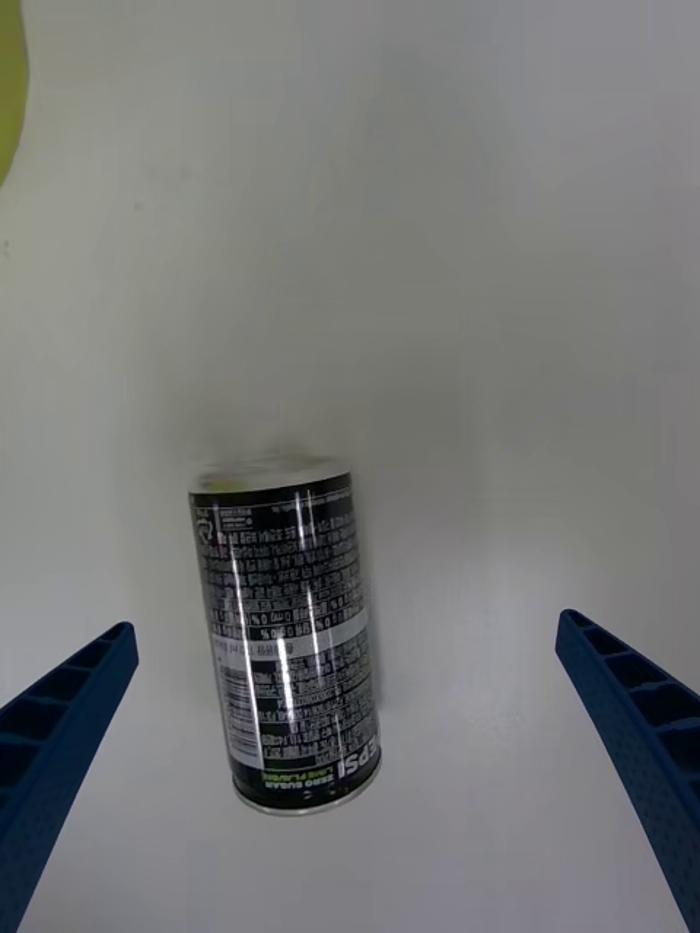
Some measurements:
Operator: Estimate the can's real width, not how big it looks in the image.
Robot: 5cm
